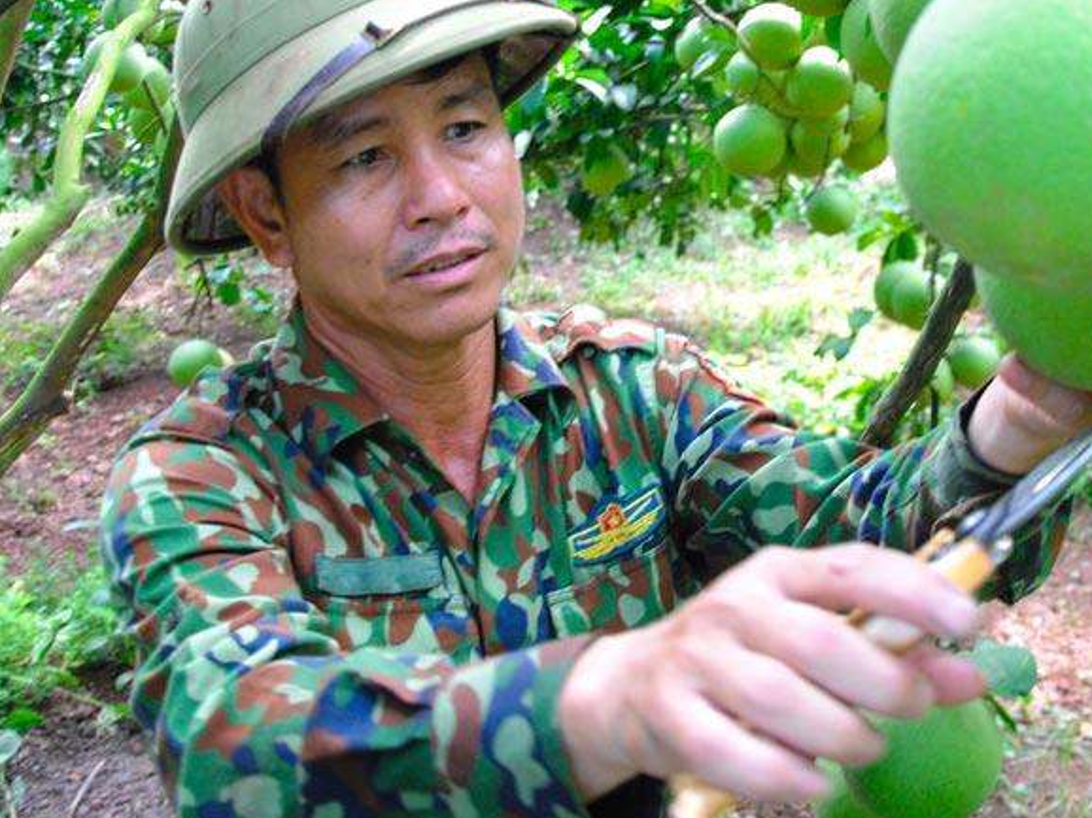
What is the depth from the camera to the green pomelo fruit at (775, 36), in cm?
281.4
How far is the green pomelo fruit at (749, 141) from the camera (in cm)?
301.2
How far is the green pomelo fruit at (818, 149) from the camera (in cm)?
312.5
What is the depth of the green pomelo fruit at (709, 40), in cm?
329.3
